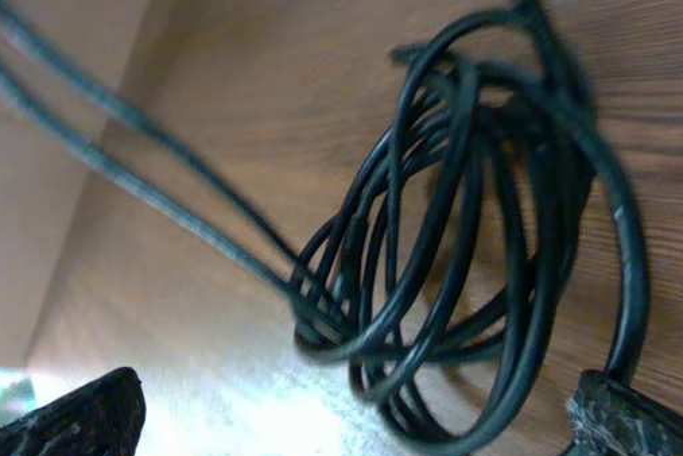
Measured only along the gripper's pointing direction, how far away from the fingertips is the dark curve @ (x=567, y=147), in inches? A rough figure will do. Leave out the unit.
Answer:
3
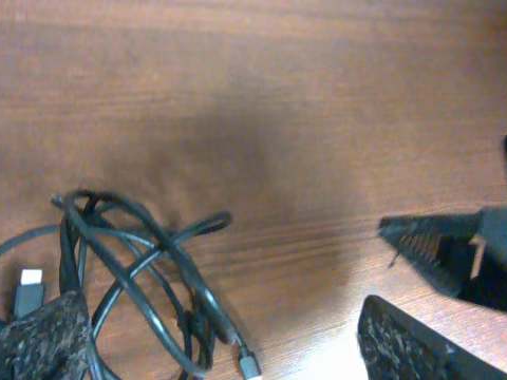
Measured only along the gripper's pointing direction, how far away from the fingertips is the small plug @ (x=30, y=297), in inches? A rough figure will do. Leave out the unit.
Answer:
5
